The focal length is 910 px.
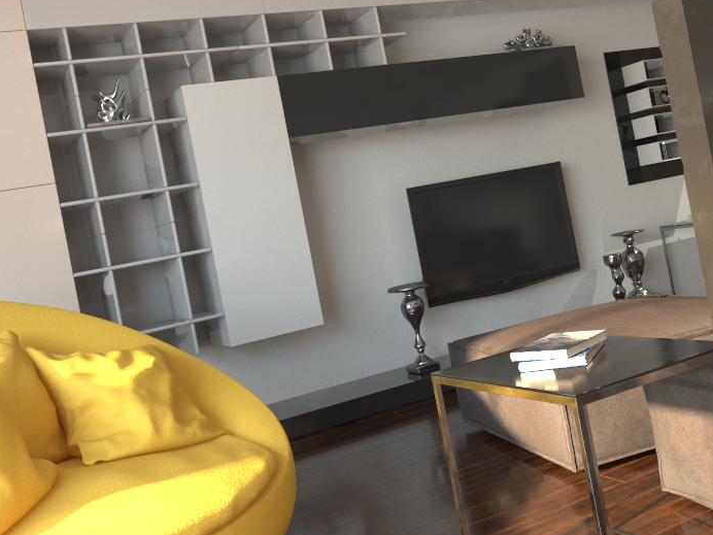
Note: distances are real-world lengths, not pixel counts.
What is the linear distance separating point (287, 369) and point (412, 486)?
1743mm

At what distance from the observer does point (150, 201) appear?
4658 mm

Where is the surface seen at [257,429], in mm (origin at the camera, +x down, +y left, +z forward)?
(499, 306, 2869)

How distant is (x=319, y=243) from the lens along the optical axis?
5053 millimetres

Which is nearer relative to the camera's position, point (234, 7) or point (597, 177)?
point (234, 7)

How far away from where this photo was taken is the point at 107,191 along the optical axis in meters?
4.58

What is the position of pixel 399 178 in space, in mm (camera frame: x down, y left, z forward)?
(-517, -250, 5262)

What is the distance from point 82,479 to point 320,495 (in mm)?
1250

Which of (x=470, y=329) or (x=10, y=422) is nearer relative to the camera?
(x=10, y=422)

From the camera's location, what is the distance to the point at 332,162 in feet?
16.7

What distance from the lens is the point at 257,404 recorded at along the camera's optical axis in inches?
118

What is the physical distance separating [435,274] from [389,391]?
0.84 metres

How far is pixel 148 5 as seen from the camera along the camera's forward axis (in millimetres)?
4325

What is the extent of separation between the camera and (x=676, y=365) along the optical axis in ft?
6.19

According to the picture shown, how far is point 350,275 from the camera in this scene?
5.12 metres

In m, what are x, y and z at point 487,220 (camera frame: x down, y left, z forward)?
(-0.28, -0.78, 5.34)

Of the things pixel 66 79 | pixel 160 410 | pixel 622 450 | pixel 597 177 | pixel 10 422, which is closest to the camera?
pixel 10 422

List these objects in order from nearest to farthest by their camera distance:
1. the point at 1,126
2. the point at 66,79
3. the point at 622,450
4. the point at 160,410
the point at 160,410
the point at 622,450
the point at 1,126
the point at 66,79

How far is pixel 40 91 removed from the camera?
447 centimetres

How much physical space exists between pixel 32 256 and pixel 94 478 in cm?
197

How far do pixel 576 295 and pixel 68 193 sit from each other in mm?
3119

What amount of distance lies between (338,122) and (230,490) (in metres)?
2.72

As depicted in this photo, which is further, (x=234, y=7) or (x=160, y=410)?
(x=234, y=7)
